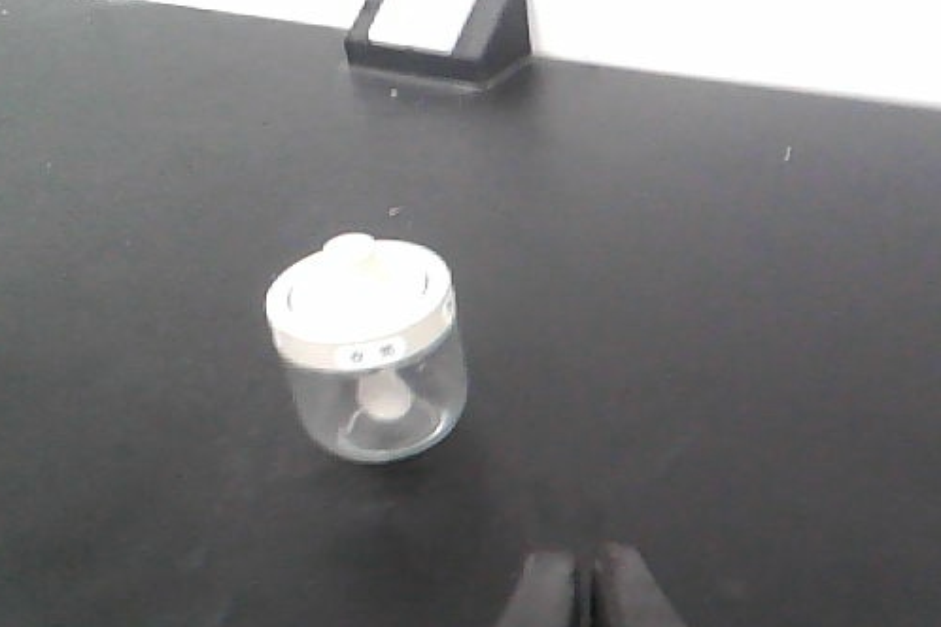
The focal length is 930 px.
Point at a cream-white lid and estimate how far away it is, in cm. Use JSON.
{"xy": [359, 305], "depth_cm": 39.9}
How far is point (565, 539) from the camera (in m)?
0.402
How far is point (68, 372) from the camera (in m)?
0.512
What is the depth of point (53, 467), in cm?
45.3
